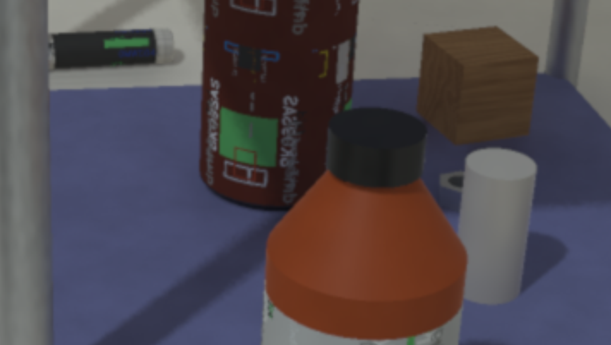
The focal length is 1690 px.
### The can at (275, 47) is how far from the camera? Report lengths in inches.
It's roughly 27.8in from the lens.

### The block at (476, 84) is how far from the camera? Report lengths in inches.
It's roughly 31.8in from the lens.

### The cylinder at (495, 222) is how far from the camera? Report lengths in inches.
It's roughly 26.2in from the lens.

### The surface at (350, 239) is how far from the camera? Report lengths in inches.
It's roughly 20.0in from the lens.

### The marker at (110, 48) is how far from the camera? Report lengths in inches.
It's roughly 34.8in from the lens.

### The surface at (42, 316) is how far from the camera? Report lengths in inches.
It's roughly 22.4in from the lens.

